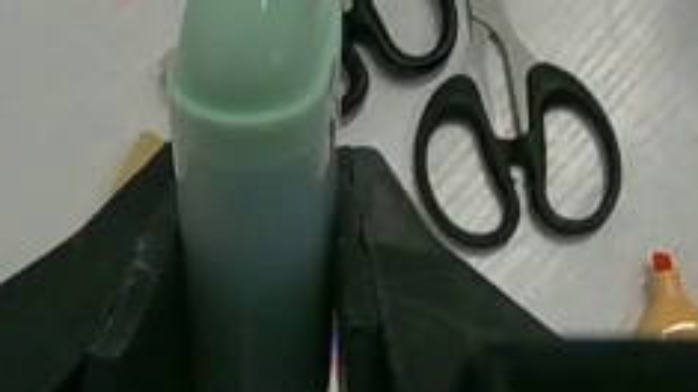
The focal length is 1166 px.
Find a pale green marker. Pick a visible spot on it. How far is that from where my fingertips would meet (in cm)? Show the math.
Where the fingertips would meet: at (268, 166), depth ≈ 14.9 cm
Pale green marker: at (254, 55), depth ≈ 9.8 cm
Ahead = object depth - fingertip depth = 9.8 - 14.9 = -5.1 cm
Right of the fingertips ≈ 0.1 cm
Down from the fingertips ≈ -1.5 cm
Total distance = √(ahead² + right² + down²) = √((-5.1)² + 0.1² + (-1.5)²) = 5.3 cm
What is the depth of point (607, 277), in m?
0.322
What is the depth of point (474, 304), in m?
0.092
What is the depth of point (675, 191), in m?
0.330
